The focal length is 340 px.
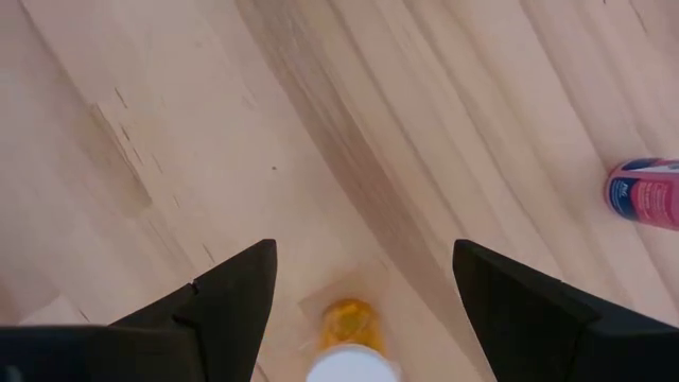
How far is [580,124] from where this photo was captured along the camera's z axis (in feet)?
0.68

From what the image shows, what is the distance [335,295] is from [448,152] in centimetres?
11.7

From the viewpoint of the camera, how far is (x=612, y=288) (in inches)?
8.62

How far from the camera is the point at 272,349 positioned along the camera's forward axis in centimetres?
23.3

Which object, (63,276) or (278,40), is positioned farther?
(63,276)

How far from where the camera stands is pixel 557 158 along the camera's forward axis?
8.32 inches

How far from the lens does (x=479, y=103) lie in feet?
0.69

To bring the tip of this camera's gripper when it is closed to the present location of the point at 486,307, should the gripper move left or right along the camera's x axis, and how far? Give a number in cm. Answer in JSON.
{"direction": "right", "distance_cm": 2.8}

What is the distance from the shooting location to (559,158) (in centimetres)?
21.1

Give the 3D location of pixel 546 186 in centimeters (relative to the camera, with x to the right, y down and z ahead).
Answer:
(13.1, -0.4, 21.4)

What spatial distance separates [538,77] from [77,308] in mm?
336

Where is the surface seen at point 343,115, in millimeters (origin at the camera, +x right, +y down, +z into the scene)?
(4, -48, 214)

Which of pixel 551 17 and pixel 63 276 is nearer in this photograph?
pixel 551 17

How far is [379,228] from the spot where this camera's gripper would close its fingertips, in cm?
11.3

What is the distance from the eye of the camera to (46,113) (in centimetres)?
22.2

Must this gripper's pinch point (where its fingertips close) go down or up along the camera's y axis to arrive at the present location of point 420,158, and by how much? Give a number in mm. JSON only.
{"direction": "up", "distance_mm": 39}

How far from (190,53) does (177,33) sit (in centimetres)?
1.4

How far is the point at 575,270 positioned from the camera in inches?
8.60

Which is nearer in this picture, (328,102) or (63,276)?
(328,102)

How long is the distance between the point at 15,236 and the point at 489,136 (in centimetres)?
31.8

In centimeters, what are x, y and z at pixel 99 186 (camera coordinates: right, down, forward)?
(-15.6, -0.4, 22.6)

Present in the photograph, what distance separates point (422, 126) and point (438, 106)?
0.050ft

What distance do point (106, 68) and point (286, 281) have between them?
7.01 inches

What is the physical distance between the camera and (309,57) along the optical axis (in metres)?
0.21

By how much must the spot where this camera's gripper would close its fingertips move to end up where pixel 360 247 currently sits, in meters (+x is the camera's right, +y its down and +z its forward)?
(0.005, 0.017, 0.114)
